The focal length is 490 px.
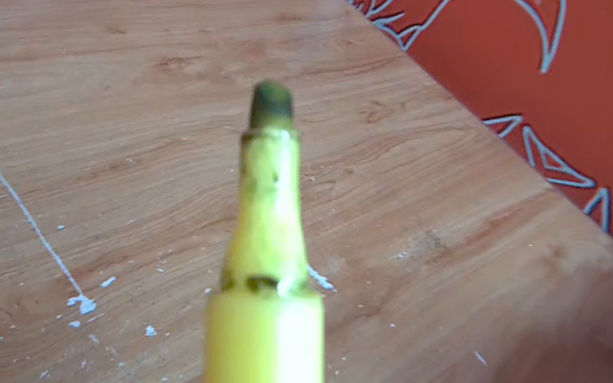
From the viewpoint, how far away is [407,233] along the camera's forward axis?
0.465 m

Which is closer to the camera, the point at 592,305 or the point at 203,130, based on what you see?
the point at 203,130

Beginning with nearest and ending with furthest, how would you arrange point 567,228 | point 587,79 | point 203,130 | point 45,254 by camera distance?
point 45,254 → point 203,130 → point 567,228 → point 587,79

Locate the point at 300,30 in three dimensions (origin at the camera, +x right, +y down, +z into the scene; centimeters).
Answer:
(-1.2, -20.0, 64.8)

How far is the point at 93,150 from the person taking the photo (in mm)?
379

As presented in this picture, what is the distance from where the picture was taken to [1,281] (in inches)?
11.15

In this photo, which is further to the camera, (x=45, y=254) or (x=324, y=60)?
(x=324, y=60)

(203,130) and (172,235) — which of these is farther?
(203,130)

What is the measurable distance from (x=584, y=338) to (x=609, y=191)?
0.905ft

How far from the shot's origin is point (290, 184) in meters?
0.066

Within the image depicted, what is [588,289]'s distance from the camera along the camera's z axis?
517 mm

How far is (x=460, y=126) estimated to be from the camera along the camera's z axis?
25.06 inches

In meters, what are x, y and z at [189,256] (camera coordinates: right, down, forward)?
(-0.087, 0.044, 0.352)

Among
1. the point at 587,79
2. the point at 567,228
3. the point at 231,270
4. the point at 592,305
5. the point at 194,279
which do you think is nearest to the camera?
the point at 231,270

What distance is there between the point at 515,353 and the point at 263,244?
0.412 metres

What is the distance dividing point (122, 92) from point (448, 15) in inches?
20.48

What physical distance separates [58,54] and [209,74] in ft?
0.492

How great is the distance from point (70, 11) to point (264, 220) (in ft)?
1.700

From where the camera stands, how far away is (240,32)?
58.8 cm

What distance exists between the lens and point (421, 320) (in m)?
0.402

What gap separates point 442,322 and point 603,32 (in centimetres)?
42.9

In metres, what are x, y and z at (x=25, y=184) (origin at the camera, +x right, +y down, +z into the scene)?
(-0.206, -0.005, 0.333)

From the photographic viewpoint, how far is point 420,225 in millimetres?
480
